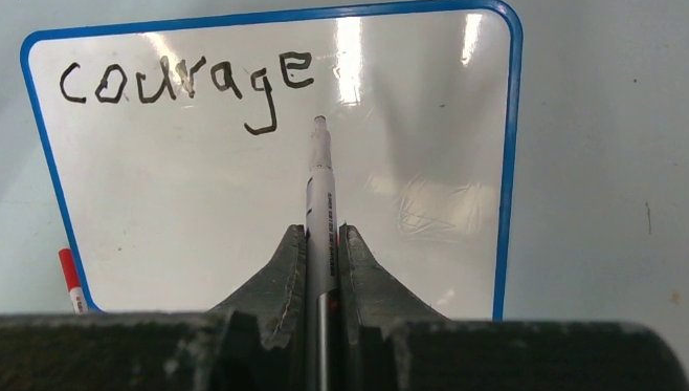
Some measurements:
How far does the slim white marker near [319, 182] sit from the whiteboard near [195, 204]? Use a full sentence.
The distance of the whiteboard near [195, 204] from the slim white marker near [319, 182] is about 16.3 cm.
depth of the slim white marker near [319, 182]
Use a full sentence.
The slim white marker near [319, 182] is at a depth of 15.2 cm.
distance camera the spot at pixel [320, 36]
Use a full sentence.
The distance from the camera to the spot at pixel [320, 36] is 23.7 cm.
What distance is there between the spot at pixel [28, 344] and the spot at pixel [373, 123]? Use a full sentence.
The distance separating the spot at pixel [28, 344] and the spot at pixel [373, 123] is roughly 22.5 cm.
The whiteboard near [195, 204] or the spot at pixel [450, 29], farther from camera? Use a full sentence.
Between the whiteboard near [195, 204] and the spot at pixel [450, 29], the one lying at greater depth is the whiteboard near [195, 204].
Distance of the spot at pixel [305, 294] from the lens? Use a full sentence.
The scene depth at the spot at pixel [305, 294] is 10.8 cm.
